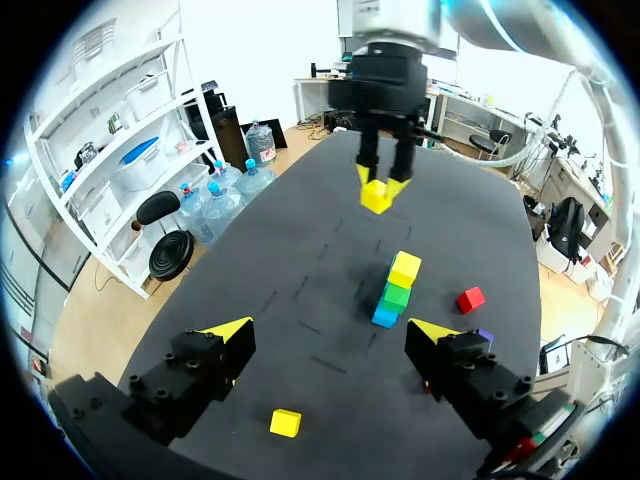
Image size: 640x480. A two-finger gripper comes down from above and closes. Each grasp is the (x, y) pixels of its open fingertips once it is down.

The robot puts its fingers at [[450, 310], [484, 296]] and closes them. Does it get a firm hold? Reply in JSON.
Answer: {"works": true}

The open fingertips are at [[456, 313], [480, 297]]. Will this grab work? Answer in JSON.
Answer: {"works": true}

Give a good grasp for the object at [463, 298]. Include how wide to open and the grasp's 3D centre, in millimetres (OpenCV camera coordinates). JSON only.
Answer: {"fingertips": [[450, 285], [484, 318]], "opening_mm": 85, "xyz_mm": [222, 94, 276]}

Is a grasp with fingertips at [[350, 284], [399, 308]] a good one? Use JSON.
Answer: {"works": false, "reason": "slips"}

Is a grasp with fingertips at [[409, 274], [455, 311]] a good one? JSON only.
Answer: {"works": false, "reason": "finger_hits_object"}

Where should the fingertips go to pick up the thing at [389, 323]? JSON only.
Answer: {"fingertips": [[377, 282], [417, 295]]}

